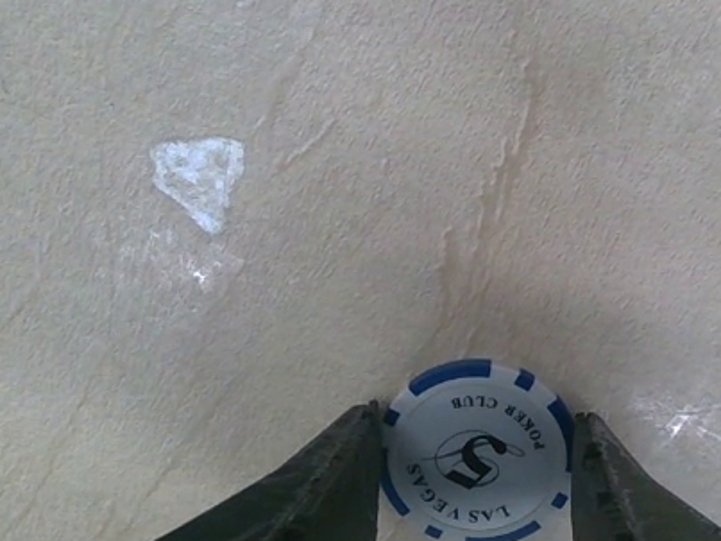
### Can you tell how far the spot at pixel (446,303) is from the camera?
143 millimetres

### please estimate depth for the spot at pixel (441,31)
132 millimetres

### Taking depth into account, what's the distance between the spot at pixel (441,31) and the spot at pixel (367,228)?
37 millimetres

### Compute the depth of the spot at pixel (419,233) in camera coordinates.
141 millimetres

### How far back from the lens is the spot at pixel (367,228)?
143 millimetres

### The spot at pixel (6,280) to the spot at pixel (541,224), how far?
100 millimetres

### Please tell me the depth of the spot at pixel (6,280) as seen from the camera.
159 millimetres

### The spot at pixel (716,145): less than 260 millimetres from camera? Yes or no?
yes

